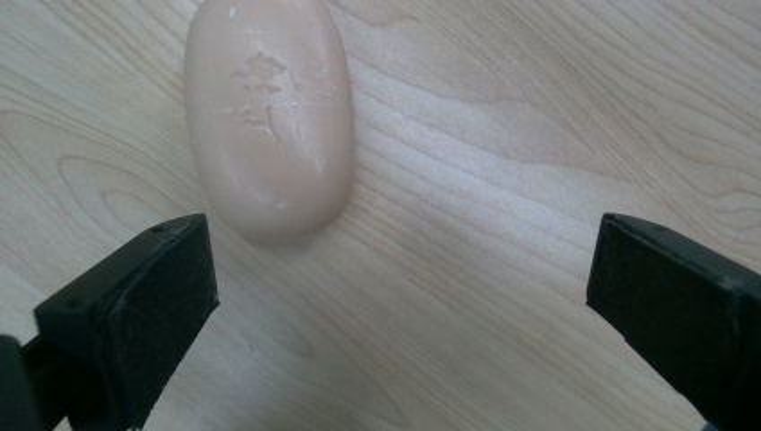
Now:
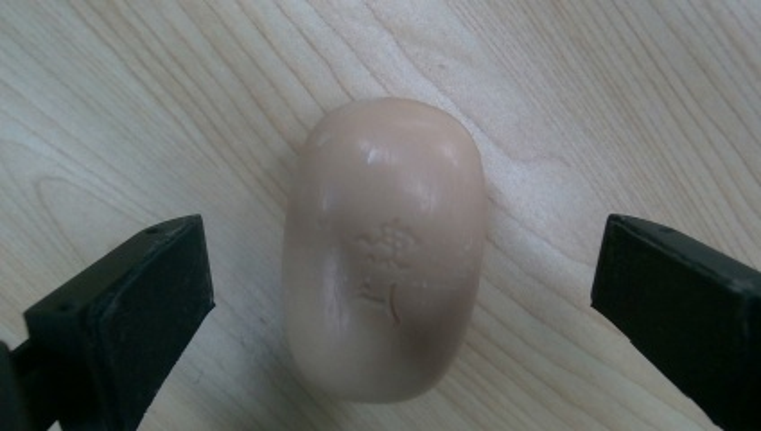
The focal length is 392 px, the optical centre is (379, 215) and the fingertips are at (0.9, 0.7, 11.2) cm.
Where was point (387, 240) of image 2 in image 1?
[256, 71]
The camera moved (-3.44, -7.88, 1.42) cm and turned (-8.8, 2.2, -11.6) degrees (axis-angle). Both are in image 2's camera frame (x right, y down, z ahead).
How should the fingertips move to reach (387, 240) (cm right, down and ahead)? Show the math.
In image 1: (256, 71)
Lens distortion: small
Without the rotation = (256, 71) rotated by (8.8, -2.2, 11.6) degrees = (270, -30)
Shift in y = -30 - 240 = -270 px
Pixels from centre = -30 - 215 = -245 px
Depth = (focal length * move down - pixels from centre * move ahead) / shift = (392 * (-7.88) - (-245) * 1.42) / (-270) = (-3088.96 - (-347.9)) / (-270) = -2741.06 / (-270) = 10.2 cm
Right of the camera = (x - centre x) * depth / focal length = (387 - 379) * 10.2 / 392 = 0.2 cm
Down from the camera = (y - centre y) * depth / focal length = (240 - 215) * 10.2 / 392 = 0.7 cm
Offset = (right, down, depth) - fingertips = (0.2, 0.7, 10.2) - (0.9, 0.7, 11.2) = (-0.7, 0.0, -1.0) cm
Is that point where the fingertips would close? yes
